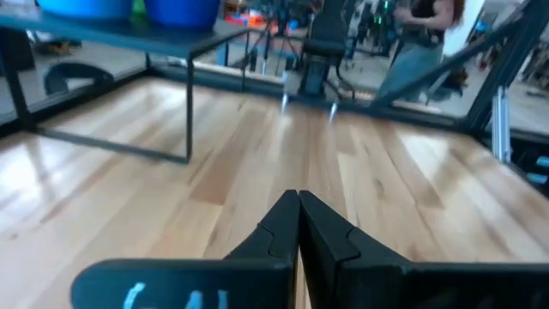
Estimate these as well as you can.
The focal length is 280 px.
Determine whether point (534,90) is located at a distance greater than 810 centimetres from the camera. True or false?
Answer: False.
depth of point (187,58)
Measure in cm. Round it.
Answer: 28
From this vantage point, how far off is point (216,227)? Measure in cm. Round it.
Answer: 26
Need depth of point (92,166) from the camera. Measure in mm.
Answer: 309
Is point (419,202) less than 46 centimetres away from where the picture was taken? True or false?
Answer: True.
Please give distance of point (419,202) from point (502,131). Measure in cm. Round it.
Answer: 32
